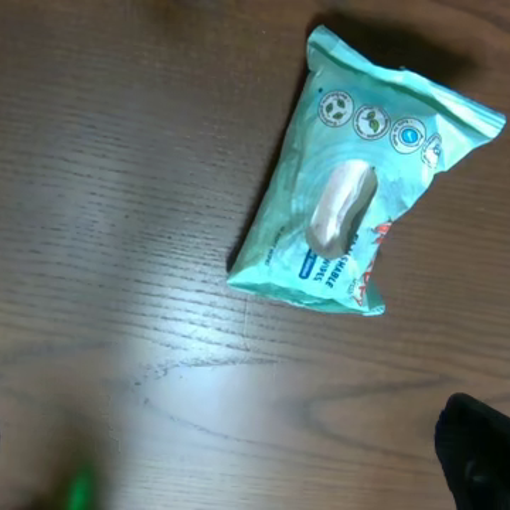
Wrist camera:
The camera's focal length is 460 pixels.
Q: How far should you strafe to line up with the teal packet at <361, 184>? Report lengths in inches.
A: right: 2.4 in
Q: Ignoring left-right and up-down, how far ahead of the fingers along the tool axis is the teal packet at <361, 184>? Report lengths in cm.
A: about 11.3 cm
